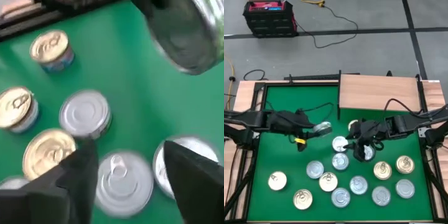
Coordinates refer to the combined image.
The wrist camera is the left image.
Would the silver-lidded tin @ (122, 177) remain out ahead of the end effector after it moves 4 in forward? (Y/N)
Y
